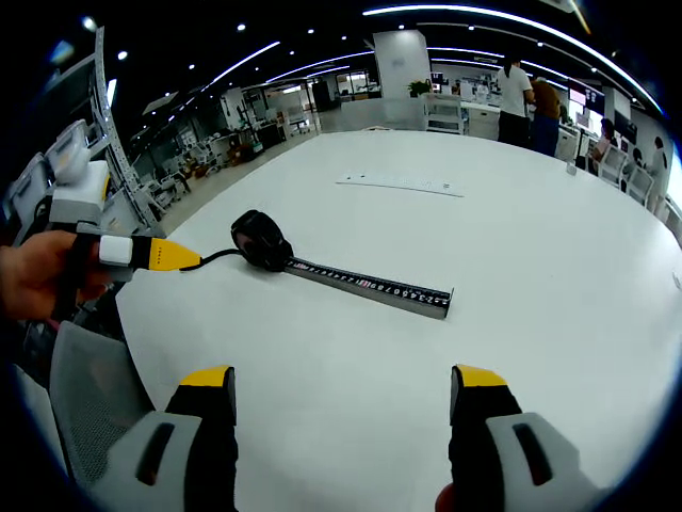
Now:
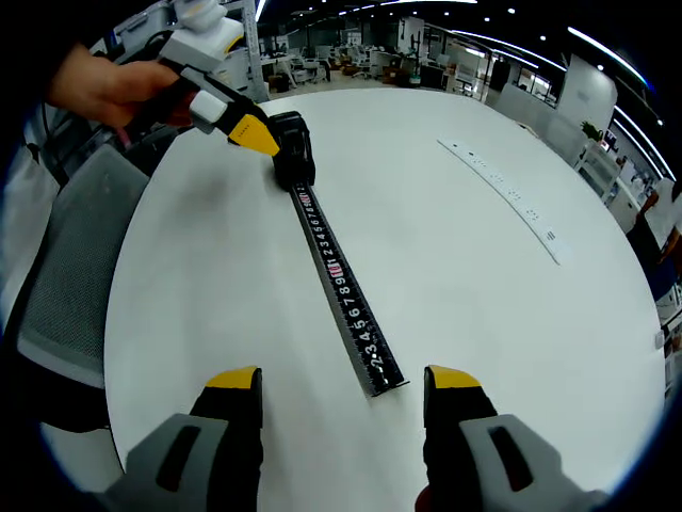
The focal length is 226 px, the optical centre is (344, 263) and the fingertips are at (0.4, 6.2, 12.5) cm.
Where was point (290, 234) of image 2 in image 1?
[312, 291]
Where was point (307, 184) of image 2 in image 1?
[291, 257]
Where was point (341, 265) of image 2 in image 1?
[364, 279]
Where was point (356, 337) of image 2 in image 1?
[409, 300]
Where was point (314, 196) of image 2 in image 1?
[305, 261]
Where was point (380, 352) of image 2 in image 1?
[427, 294]
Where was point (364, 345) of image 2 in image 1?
[416, 299]
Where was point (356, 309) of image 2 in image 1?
[396, 289]
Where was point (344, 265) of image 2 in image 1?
[366, 278]
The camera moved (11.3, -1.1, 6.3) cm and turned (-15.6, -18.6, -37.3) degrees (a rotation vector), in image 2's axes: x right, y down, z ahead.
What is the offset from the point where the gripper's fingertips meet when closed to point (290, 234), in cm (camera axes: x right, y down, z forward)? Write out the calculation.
Match in image 1: (312, 291)
Lens distortion: small
Without the rotation = (312, 291) rotated by (15.6, 18.6, 37.3) degrees = (391, 231)
Disparity in x = 391 - 290 = 101 px
Pixels from centre = 391 - 344 = 47 px
Depth = (focal length × move right - pixels from centre × move ahead) / disparity = (226 × 11.3 - 47 × 6.3) / 101 = (2553.8 - 296.1) / 101 = 2257.7 / 101 = 22.4 cm
Right of the camera ≈ -5.5 cm
Down from the camera ≈ -2.9 cm
Offset = (right, down, depth) - fingertips = (-5.5, -2.9, 22.4) - (0.4, 6.2, 12.5) = (-5.9, -9.1, 9.9) cm
Would the fingertips close on that exact spot? no
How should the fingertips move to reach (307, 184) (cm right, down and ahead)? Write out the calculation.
Match in image 1: (291, 257)
Lens distortion: small
Without the rotation = (291, 257) rotated by (15.6, 18.6, 37.3) degrees = (395, 189)
Disparity in x = 395 - 307 = 88 px
Pixels from centre = 395 - 344 = 51 px
Depth = (focal length × move right - pixels from centre × move ahead) / disparity = (226 × 11.3 - 51 × 6.3) / 88 = (2553.8 - 321.3) / 88 = 2232.5 / 88 = 25.4 cm
Right of the camera ≈ -4.4 cm
Down from the camera ≈ -9.3 cm
Offset = (right, down, depth) - fingertips = (-4.4, -9.3, 25.4) - (0.4, 6.2, 12.5) = (-4.8, -15.5, 12.9) cm
Would the fingertips close on that exact spot? no
